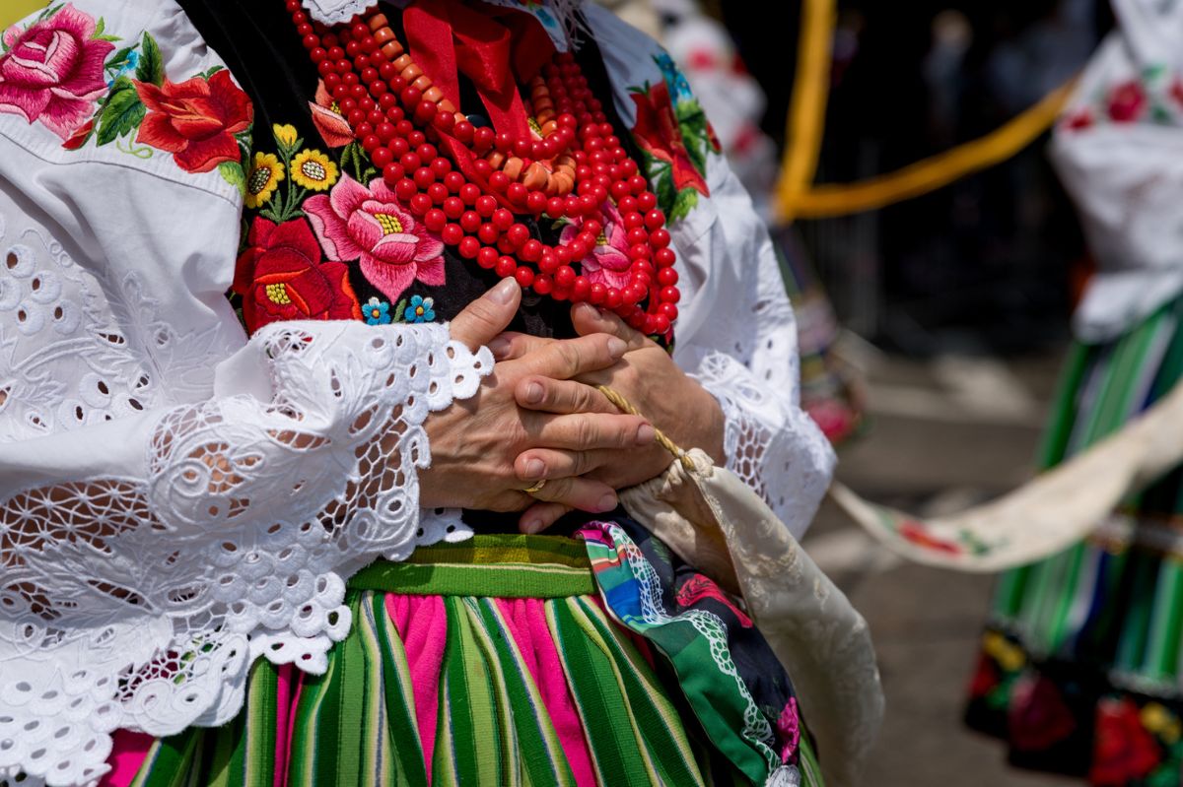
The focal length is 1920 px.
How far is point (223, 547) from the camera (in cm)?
90.4
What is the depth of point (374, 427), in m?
0.911
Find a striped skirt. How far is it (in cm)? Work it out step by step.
Position in the image: (505, 682)
Edges: (120, 735), (789, 693)
Size in the image = sqrt((789 - 120)^2 + (735 - 693)^2) = 670 px
True size ≈ 32.8 cm
Distance from the camera = focal length * true size / size in the image = 1920 * 32.8 / 670 = 94.0 cm
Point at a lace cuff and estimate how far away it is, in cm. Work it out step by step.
Position in the image: (769, 442)
Edges: (712, 353), (814, 510)
Size in the image = sqrt((814 - 712)^2 + (510 - 353)^2) = 187 px
True size ≈ 10.7 cm
Distance from the camera = focal length * true size / size in the image = 1920 * 10.7 / 187 = 109.9 cm
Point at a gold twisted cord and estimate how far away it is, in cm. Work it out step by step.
Position in the image: (657, 431)
Edges: (596, 385), (693, 467)
Size in the image = sqrt((693 - 596)^2 + (467 - 385)^2) = 127 px
True size ≈ 6.5 cm
Distance from the camera = focal length * true size / size in the image = 1920 * 6.5 / 127 = 98.3 cm
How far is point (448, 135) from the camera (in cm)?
98.2
